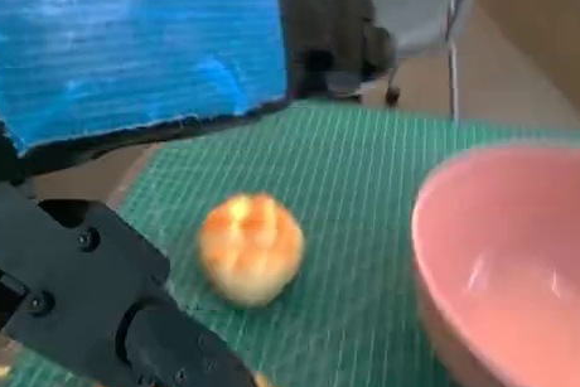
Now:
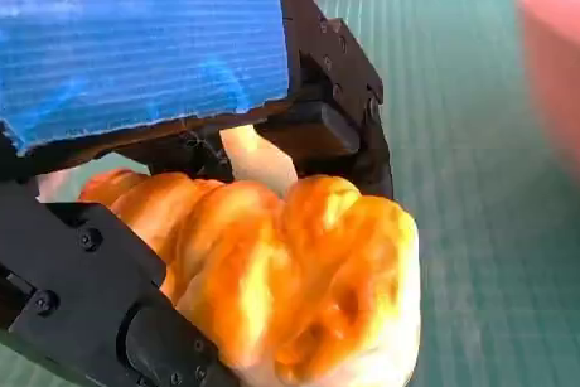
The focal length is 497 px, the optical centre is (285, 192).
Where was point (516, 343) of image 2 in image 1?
out of view
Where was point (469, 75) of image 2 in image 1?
[408, 204]
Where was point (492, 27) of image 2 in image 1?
[438, 158]
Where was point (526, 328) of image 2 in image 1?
out of view
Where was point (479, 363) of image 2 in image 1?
out of view
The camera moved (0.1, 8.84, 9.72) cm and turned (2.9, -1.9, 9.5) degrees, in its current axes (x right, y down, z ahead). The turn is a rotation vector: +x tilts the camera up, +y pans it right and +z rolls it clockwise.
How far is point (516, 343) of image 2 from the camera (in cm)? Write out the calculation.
Match in image 1: out of view, so can't triangulate
Estimated depth ~ 17.5 cm
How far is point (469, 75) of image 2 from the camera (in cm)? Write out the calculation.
Match in image 1: (408, 204)
Lens distortion: small
With the camera's turn undone = (408, 204) rotated by (-2.9, 1.9, -9.5) degrees = (428, 207)
Disparity in y = 207 - 75 = 132 px
Pixels from centre = 207 - 192 = 15 px
Depth = (focal length * move down - pixels from centre * move ahead) / disparity = (497 * 8.84 - 15 * 9.72) / 132 = (4393.48 - 145.8) / 132 = 4247.68 / 132 = 32.2 cm
